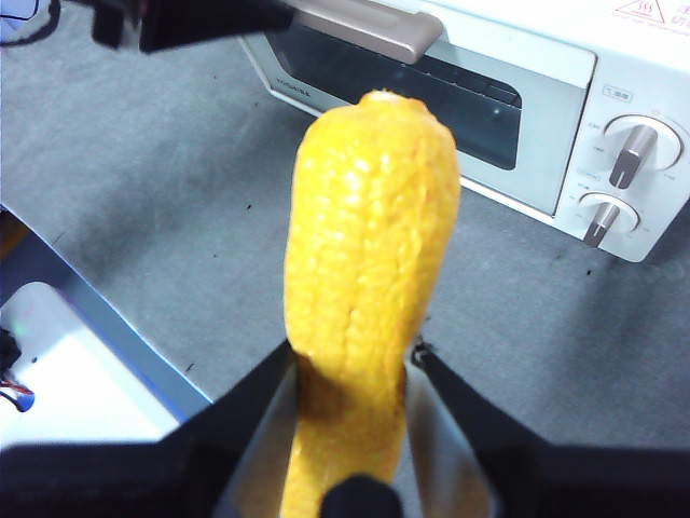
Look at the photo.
range the point at [11, 476] to the oven located at [539, 107] (centimeters) = 28.1
the corn located at [367, 291] depth from viewpoint (centimeters) = 10.3
the oven located at [539, 107] distance to camera (centimeters) = 27.1
the point at [526, 407] z distance from camera (centimeters) = 35.1
camera range to the table located at [162, 217] (centimeters) = 49.3
the point at [588, 126] camera depth (centimeters) = 26.0
the point at [620, 428] z-depth (centimeters) = 33.2
closer to camera (the point at [223, 82] vs the point at [521, 36]) = point at [521, 36]
